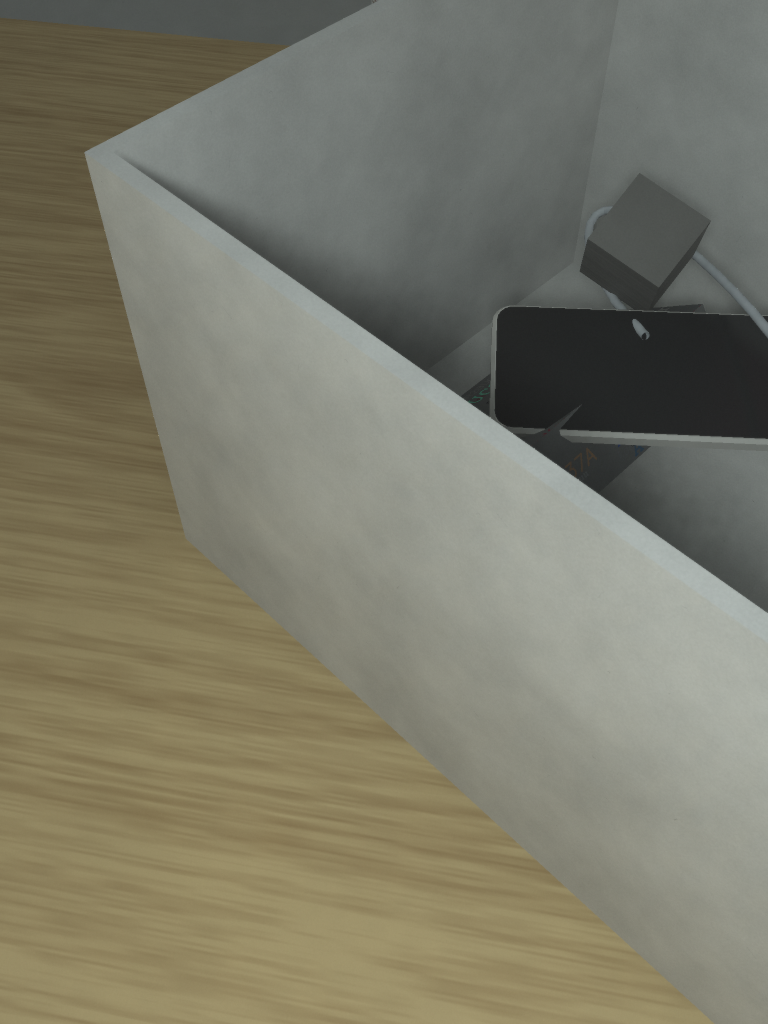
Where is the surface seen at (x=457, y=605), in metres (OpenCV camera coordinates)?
(0.024, 0.030, 0.349)

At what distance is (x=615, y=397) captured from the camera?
1.527 ft

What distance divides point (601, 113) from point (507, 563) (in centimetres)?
35.3

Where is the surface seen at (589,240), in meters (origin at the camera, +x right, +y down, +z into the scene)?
(0.090, -0.119, 0.470)

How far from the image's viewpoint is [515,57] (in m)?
0.487

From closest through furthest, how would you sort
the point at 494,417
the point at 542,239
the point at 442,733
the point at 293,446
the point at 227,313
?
1. the point at 227,313
2. the point at 293,446
3. the point at 442,733
4. the point at 494,417
5. the point at 542,239

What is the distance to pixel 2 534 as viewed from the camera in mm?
533

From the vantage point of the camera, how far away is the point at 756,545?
1.717 feet

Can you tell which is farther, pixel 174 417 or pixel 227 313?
pixel 174 417

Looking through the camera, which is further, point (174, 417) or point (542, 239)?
point (542, 239)

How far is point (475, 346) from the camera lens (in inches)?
23.88

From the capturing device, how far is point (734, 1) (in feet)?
1.567

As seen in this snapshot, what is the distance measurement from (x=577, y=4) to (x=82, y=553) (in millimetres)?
350

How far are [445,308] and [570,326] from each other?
0.103 meters

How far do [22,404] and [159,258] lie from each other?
0.843 feet

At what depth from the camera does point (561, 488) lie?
0.269 meters

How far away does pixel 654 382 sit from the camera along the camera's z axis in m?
0.469
